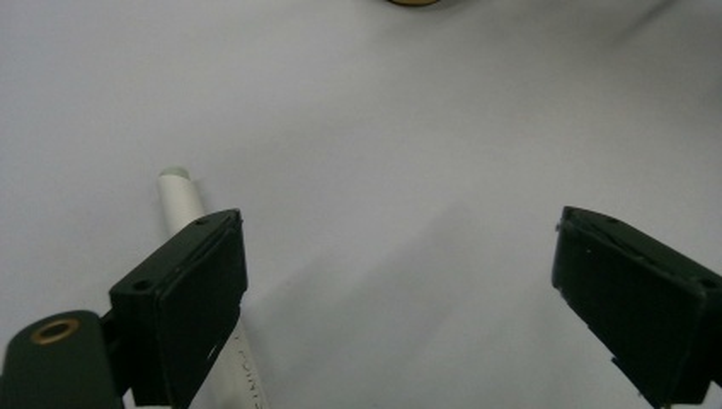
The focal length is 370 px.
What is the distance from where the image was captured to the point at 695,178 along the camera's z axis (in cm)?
16.4

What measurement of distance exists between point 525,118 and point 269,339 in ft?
0.489

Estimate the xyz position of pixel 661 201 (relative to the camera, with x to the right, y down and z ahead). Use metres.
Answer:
(0.128, -0.001, 0.156)

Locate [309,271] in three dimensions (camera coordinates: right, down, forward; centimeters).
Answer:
(-1.8, 2.3, 13.0)

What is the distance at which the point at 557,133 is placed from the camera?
173mm

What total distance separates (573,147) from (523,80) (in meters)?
0.046

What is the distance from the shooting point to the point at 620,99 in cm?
18.8

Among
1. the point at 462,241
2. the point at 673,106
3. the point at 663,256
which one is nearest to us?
the point at 663,256

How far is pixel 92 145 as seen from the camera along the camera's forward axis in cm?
15.1

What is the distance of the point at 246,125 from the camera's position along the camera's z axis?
16.2cm

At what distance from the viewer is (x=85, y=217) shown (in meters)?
0.134

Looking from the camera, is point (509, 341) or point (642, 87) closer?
point (509, 341)

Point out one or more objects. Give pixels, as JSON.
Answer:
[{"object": "white pen", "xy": [193, 212]}]

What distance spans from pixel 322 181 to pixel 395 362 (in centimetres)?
7.3

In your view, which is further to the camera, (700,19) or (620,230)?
(700,19)

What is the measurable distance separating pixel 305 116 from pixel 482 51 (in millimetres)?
107

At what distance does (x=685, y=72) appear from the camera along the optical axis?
204 millimetres

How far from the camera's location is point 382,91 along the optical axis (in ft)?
0.589
